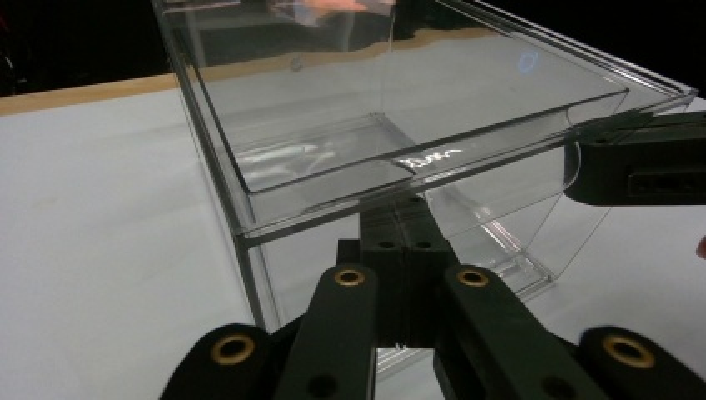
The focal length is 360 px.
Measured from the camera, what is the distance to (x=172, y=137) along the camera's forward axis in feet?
0.931

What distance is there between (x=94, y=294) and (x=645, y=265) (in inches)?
12.03

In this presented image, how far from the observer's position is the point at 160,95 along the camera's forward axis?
0.330 meters

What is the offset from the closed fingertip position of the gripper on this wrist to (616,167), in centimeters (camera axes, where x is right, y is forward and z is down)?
(7.6, 0.2, -1.8)

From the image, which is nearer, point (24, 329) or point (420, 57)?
point (24, 329)

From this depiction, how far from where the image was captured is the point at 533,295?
19.3cm

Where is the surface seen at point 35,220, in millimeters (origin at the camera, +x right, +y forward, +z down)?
(-192, 216, 12)

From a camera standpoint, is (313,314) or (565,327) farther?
(565,327)

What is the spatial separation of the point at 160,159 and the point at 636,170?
0.276 metres

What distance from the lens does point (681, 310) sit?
0.625 feet

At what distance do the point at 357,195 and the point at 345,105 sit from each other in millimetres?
243

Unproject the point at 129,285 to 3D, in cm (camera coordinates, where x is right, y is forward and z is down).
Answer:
(-11.7, 18.8, 4.5)

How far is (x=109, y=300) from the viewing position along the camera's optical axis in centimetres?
18.1

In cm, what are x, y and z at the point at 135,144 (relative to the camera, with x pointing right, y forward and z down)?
(-16.7, 27.6, -4.3)

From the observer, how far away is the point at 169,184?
24.5cm

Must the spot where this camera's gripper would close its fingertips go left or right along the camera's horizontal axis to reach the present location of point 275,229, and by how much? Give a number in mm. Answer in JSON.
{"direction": "left", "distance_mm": 23}

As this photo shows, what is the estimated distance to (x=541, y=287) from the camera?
0.197m

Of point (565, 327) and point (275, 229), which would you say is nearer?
point (275, 229)

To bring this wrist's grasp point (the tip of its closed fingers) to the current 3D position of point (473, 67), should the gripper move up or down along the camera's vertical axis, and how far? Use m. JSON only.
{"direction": "up", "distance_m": 0.080}

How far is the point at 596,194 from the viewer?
0.121 metres

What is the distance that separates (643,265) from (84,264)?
0.318 m

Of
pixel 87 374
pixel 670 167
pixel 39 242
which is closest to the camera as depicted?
pixel 670 167

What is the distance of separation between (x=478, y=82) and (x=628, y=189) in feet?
0.339

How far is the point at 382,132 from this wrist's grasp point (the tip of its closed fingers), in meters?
0.193

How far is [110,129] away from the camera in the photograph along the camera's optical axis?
0.289 metres

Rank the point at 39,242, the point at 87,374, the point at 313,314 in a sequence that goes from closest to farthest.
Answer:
the point at 313,314 → the point at 87,374 → the point at 39,242

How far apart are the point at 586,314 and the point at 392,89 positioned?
201 millimetres
